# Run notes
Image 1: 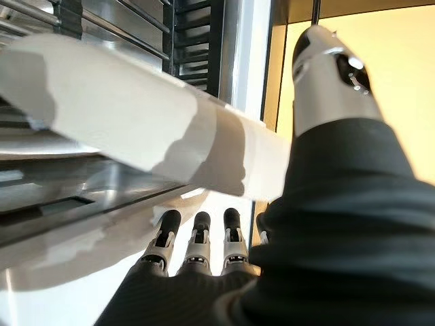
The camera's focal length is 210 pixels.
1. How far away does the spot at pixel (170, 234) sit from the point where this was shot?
The picture puts the spot at pixel (170, 234) at a depth of 4.6 inches.
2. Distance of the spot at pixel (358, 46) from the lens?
In camera coordinates, the spot at pixel (358, 46) has a depth of 11.6 inches.
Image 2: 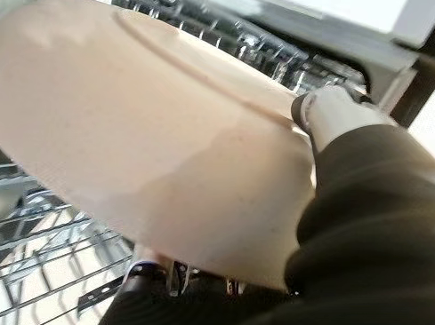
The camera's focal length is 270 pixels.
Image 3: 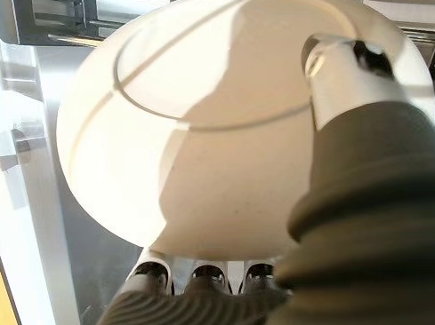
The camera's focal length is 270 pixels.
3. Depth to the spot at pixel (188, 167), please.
In camera coordinates, the spot at pixel (188, 167) has a depth of 3.5 inches.
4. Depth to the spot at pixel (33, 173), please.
The depth of the spot at pixel (33, 173) is 12.8 inches.
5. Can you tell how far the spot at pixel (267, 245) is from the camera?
The camera's distance to the spot at pixel (267, 245) comes out to 3.3 inches.
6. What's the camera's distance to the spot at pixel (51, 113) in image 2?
The range from the camera to the spot at pixel (51, 113) in image 2 is 3.4 inches.
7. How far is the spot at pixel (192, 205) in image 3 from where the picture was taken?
The picture puts the spot at pixel (192, 205) in image 3 at a depth of 3.5 inches.
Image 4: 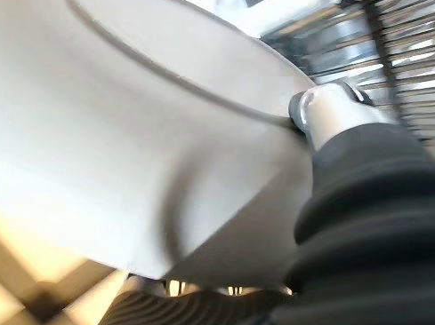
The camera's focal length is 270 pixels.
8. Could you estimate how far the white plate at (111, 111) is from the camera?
Along the camera's viewing axis, the white plate at (111, 111) is 3.1 inches out.
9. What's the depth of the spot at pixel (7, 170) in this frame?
From where the picture was taken, the spot at pixel (7, 170) is about 2.9 inches away.
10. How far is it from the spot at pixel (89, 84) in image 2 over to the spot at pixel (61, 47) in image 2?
A straight line from the spot at pixel (89, 84) in image 2 to the spot at pixel (61, 47) in image 2 would be 0.7 inches long.
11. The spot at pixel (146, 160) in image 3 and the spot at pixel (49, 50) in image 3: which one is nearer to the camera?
Weighing the spot at pixel (146, 160) in image 3 against the spot at pixel (49, 50) in image 3 for camera distance, the nearer is the spot at pixel (146, 160) in image 3.
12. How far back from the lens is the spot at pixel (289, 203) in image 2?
The camera's distance to the spot at pixel (289, 203) in image 2 comes out to 3.6 inches.
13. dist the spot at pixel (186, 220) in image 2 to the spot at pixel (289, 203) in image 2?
The actual distance between the spot at pixel (186, 220) in image 2 and the spot at pixel (289, 203) in image 2 is close to 1.4 inches.
